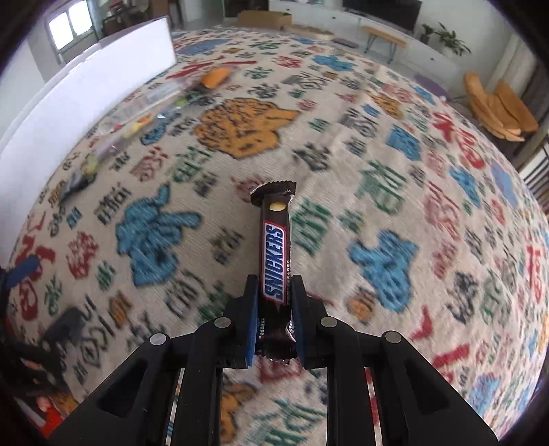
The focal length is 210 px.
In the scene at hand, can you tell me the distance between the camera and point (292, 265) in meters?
0.13

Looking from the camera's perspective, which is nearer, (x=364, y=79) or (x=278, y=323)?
(x=278, y=323)

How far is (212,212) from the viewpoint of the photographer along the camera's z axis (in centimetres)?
14.8

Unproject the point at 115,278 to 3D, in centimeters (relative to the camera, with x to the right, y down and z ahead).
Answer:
(-11.8, 3.9, 12.5)

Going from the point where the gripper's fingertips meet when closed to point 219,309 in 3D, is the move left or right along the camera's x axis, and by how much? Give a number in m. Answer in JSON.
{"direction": "left", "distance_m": 0.033}

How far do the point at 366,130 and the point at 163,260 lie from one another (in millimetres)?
221

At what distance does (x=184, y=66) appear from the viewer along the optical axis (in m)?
0.26

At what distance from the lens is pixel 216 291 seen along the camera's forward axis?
126 millimetres

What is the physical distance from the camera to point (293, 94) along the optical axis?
21.0 centimetres

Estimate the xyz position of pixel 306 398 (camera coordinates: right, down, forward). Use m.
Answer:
(0.022, 0.106, 0.098)

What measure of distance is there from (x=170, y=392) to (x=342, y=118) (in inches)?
9.75

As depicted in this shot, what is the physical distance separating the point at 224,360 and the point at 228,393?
6.8 cm

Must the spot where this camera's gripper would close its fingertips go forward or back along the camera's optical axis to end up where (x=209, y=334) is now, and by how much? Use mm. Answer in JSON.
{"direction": "back", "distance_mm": 63}

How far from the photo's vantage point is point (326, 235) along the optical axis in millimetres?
142

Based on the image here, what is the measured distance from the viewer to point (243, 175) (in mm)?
161

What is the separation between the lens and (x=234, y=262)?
0.13 metres

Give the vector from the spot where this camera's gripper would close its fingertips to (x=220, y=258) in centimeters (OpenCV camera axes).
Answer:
(-3.4, -1.6, 0.5)

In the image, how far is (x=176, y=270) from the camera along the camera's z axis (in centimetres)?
13.0

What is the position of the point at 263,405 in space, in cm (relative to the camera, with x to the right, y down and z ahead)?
(-0.5, 10.9, 9.6)

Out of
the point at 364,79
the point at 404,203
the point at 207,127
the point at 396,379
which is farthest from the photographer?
the point at 364,79

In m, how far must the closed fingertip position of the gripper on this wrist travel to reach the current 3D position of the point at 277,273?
0.02

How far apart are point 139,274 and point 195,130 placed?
0.468 feet

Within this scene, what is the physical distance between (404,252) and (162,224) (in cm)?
18.4

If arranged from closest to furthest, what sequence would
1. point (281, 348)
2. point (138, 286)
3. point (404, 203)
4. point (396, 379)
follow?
1. point (396, 379)
2. point (281, 348)
3. point (138, 286)
4. point (404, 203)

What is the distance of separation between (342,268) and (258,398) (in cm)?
10.1

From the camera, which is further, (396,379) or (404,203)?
(404,203)
